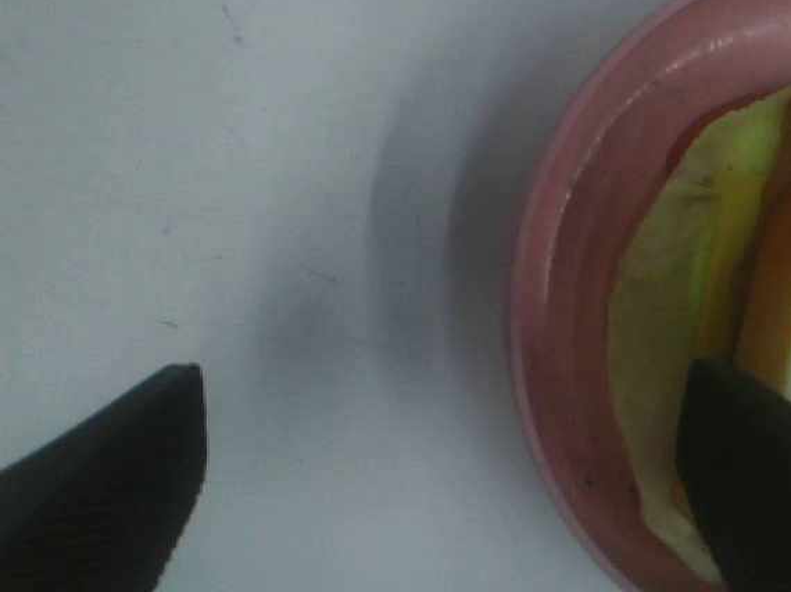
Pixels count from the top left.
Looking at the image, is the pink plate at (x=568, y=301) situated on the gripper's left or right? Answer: Right.
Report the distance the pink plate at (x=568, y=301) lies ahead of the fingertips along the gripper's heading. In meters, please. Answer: 0.081 m.
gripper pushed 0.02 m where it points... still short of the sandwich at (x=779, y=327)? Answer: Yes.
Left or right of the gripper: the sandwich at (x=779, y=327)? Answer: Right.
